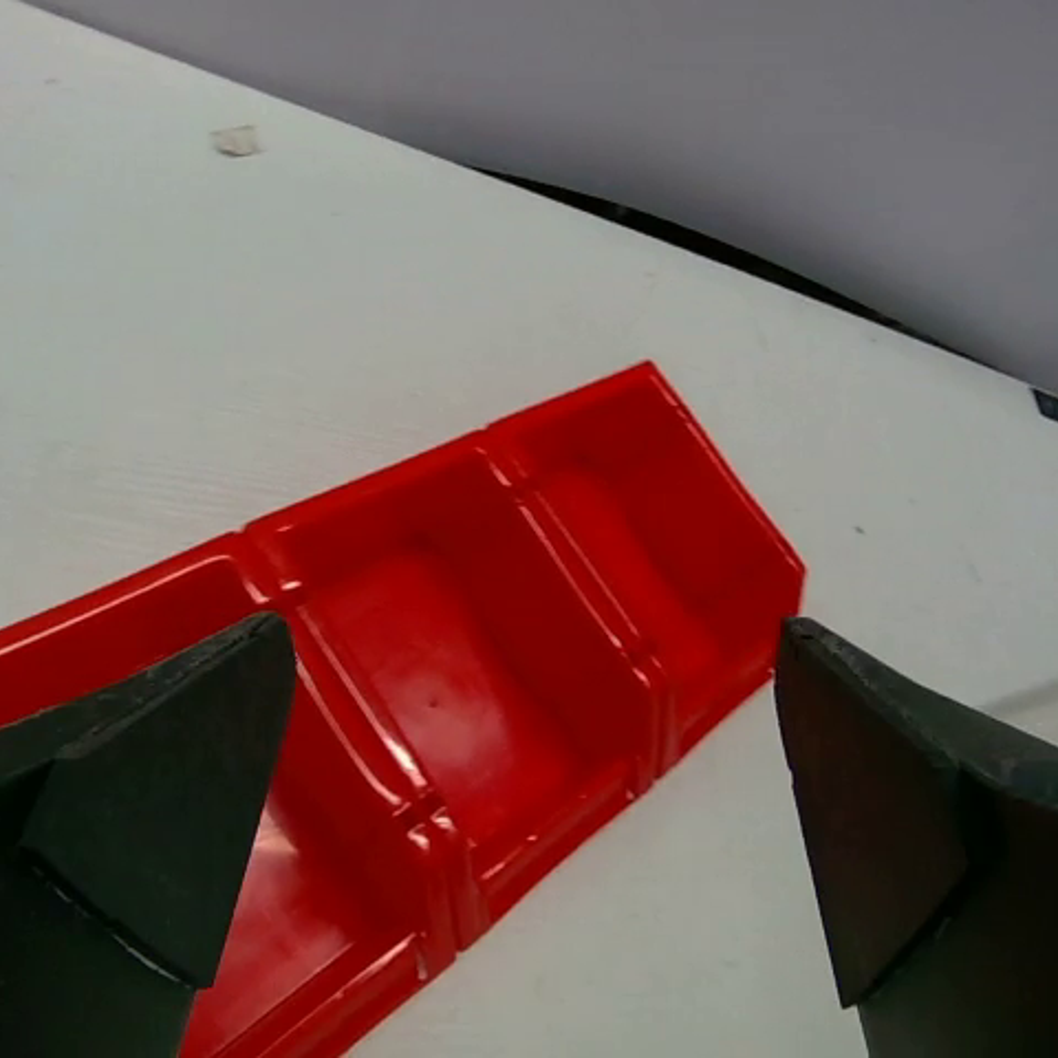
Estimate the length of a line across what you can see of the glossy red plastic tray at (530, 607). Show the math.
True size: about 18.1 cm
Opposite edges: (284, 509), (467, 944)
Size in pixels = sqrt((467 - 284)^2 + (944 - 509)^2) = 472 px
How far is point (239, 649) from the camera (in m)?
0.125
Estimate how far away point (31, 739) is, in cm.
8.9
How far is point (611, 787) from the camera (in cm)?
38.0
